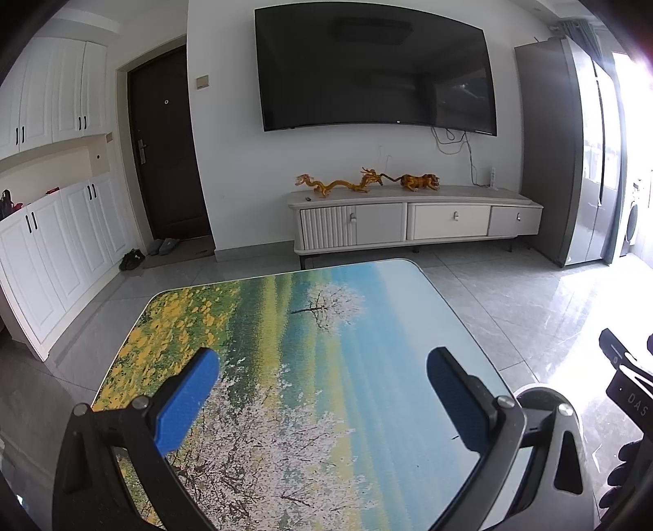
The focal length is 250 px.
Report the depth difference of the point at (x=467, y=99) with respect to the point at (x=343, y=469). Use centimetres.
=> 97.1 cm.
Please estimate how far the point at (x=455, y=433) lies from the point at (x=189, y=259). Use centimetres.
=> 205.7 cm.
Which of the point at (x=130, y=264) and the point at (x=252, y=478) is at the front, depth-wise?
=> The point at (x=252, y=478).
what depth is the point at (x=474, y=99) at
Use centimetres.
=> 114.7 cm.
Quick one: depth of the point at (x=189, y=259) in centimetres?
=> 182.9 cm.
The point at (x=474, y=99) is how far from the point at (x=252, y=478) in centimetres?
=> 201.5 cm.
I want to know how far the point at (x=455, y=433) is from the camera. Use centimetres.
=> 19.6 cm.
